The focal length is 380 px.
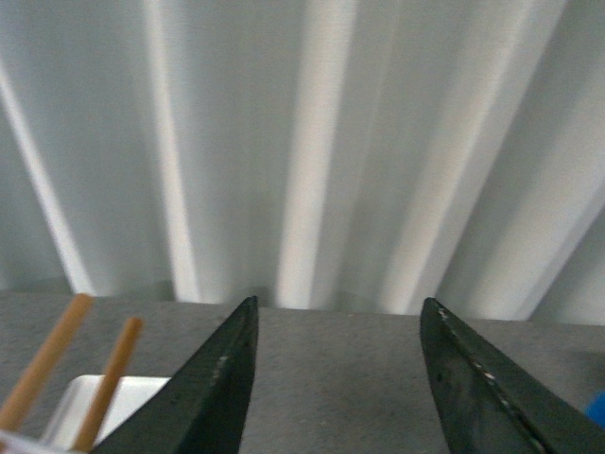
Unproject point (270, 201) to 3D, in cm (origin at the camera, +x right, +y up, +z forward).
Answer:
(-3.8, 3.8, 46.1)

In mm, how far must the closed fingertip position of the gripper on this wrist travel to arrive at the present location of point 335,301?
457

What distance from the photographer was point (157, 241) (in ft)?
1.69

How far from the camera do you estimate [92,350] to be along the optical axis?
1.453 ft

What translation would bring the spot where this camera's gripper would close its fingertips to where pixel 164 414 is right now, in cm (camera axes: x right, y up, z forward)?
(-3.1, -0.8, -4.1)

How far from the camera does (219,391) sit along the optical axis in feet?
0.22

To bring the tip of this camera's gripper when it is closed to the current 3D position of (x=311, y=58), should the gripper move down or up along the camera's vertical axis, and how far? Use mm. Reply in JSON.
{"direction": "up", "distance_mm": 185}

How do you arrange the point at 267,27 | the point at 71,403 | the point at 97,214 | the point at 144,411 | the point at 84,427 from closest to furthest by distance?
the point at 144,411
the point at 84,427
the point at 267,27
the point at 71,403
the point at 97,214

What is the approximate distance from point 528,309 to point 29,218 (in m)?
0.70

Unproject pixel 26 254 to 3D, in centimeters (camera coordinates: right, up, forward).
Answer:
(-38.2, -3.1, 51.8)

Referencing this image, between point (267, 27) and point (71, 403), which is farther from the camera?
point (71, 403)

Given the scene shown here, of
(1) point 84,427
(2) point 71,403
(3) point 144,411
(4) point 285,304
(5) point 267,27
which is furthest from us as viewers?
(4) point 285,304

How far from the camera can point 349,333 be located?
1.683 feet

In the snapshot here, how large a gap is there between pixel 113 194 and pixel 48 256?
17.4 centimetres

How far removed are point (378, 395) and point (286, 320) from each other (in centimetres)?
15.6

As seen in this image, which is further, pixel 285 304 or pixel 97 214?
pixel 285 304

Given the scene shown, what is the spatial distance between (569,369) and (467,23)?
0.45 metres

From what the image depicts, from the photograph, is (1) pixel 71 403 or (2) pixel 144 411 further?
(1) pixel 71 403

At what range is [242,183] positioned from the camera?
446 millimetres

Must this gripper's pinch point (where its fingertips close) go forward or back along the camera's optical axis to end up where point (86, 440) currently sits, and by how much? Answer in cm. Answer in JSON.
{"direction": "forward", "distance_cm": 15.3}

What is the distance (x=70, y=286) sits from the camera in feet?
1.80

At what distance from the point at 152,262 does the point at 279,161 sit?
0.25 meters

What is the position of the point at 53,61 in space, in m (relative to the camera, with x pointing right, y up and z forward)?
(-0.232, 0.160, 0.349)

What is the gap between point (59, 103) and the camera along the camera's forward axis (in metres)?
0.37

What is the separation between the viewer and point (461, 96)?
36.4 cm

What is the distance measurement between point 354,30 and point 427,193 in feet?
0.63

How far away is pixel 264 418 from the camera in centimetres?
39.6
